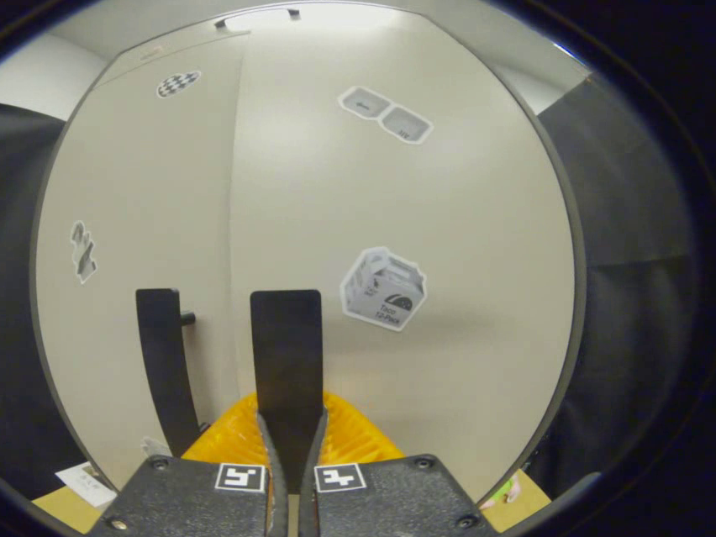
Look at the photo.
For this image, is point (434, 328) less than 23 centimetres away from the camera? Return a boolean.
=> True
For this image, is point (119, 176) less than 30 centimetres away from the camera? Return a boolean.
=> True
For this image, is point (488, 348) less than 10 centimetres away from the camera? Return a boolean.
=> False
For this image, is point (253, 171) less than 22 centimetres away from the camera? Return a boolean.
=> True
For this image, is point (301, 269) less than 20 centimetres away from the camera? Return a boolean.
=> True
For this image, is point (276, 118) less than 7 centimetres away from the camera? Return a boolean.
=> False
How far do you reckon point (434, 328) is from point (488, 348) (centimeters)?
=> 4.3 centimetres
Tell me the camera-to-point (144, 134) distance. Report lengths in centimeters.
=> 14.2 centimetres
